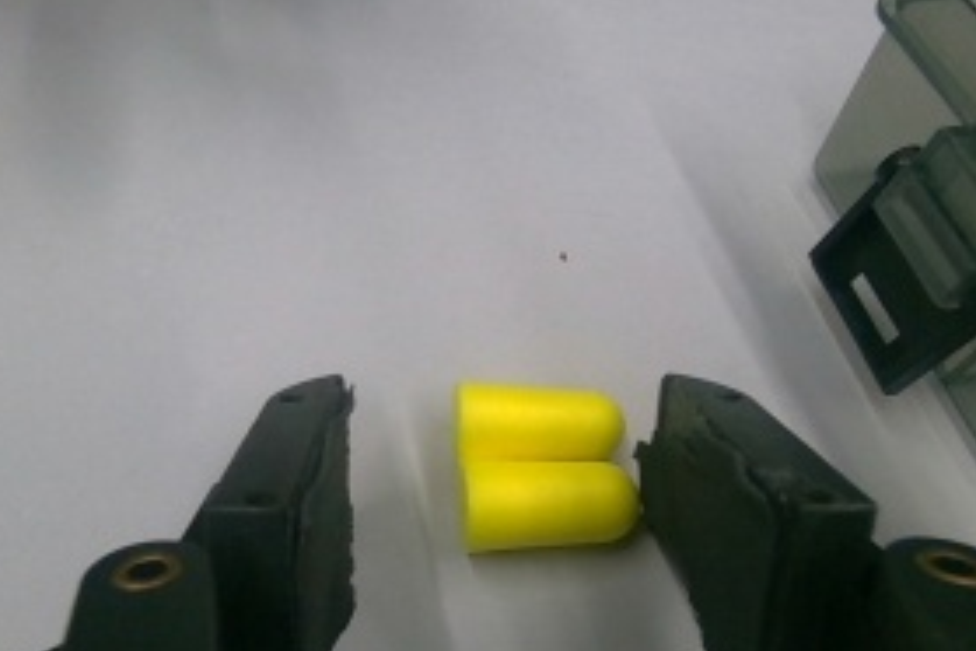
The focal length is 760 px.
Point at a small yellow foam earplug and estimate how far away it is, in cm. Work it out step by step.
Pixel: (522, 425)
Endpoints: (460, 421), (620, 421)
Apparent span = 620 - 460 = 160 px
Real span ≈ 2.3 cm
Depth = focal length × real span / apparent span = 760 × 2.3 / 160 = 10.9 cm
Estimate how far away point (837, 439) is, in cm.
11.6
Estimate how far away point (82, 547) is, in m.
0.107
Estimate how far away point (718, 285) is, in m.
0.132
